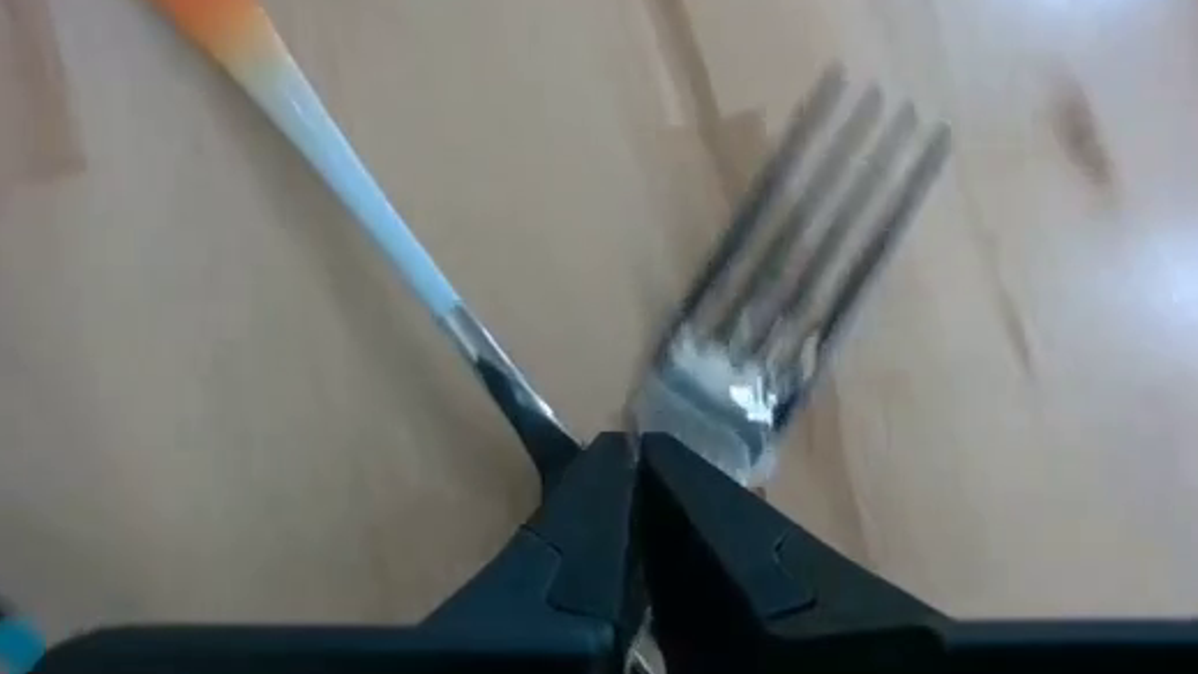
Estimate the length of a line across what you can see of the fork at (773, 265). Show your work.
True size: about 2.6 cm
Opposite edges: (722, 237), (853, 310)
Size in pixels = sqrt((853 - 722)^2 + (310 - 237)^2) = 150 px
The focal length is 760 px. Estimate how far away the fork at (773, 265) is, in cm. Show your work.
Depth = focal length * true size / size in pixels = 760 * 2.6 / 150 = 13.2 cm
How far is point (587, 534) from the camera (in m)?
0.07
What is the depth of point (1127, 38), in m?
0.15
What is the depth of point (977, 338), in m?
0.13
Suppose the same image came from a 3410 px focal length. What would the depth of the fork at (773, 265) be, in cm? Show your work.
Depth = focal length * true size / size in pixels = 3410 * 2.6 / 150 = 59.1 cm
